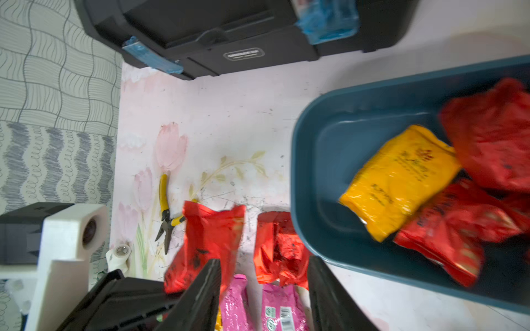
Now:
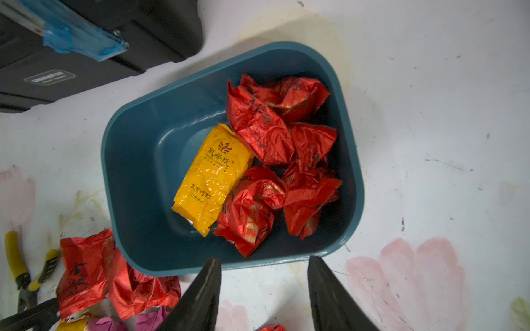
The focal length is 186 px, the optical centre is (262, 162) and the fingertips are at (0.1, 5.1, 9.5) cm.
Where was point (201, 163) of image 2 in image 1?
[390, 164]
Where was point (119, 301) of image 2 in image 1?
[260, 267]
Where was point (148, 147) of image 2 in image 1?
[314, 134]
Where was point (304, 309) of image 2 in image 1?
out of view
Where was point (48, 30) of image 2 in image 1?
[317, 12]
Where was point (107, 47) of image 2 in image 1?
[336, 31]
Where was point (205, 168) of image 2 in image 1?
[393, 171]
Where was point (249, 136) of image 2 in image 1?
[491, 152]
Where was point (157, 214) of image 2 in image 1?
[309, 198]
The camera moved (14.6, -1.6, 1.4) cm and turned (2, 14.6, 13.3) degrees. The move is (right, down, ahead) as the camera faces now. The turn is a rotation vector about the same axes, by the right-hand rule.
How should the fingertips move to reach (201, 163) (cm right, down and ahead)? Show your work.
In image 1: (390, 164)
Lens distortion: small
Without the rotation = (390, 164) rotated by (-2, -14.6, -13.3) degrees = (328, 149)
Disparity in x = 328 - 201 = 127 px
Pixels from centre = 328 - 262 = 66 px
Depth = (focal length * move right - pixels from centre * move ahead) / disparity = (186 * 14.6 - 66 * 1.4) / 127 = (2715.6 - 92.4) / 127 = 2623.2 / 127 = 20.7 cm
Right of the camera = (x - centre x) * depth / focal length = (201 - 262) * 20.7 / 186 = -6.8 cm
Down from the camera = (y - centre y) * depth / focal length = (163 - 162) * 20.7 / 186 = 0.1 cm
Offset = (right, down, depth) - fingertips = (-6.8, 0.1, 20.7) - (0.1, 5.1, 9.5) = (-6.9, -5.0, 11.2) cm
Is that point where the fingertips would close? no
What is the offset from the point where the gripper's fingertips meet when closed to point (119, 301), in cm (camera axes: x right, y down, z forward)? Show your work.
In image 1: (260, 267)
Lens distortion: small
Without the rotation = (260, 267) rotated by (-2, -14.6, -13.3) degrees = (238, 281)
Disparity in x = 238 - 119 = 119 px
Pixels from centre = 238 - 262 = -24 px
Depth = (focal length * move right - pixels from centre * move ahead) / disparity = (186 * 14.6 - (-24) * 1.4) / 119 = (2715.6 - (-33.6)) / 119 = 2749.2 / 119 = 23.1 cm
Right of the camera ≈ -17.8 cm
Down from the camera ≈ 16.3 cm
Offset = (right, down, depth) - fingertips = (-17.8, 16.3, 23.1) - (0.1, 5.1, 9.5) = (-17.9, 11.2, 13.6) cm
Is that point where the fingertips would close? no
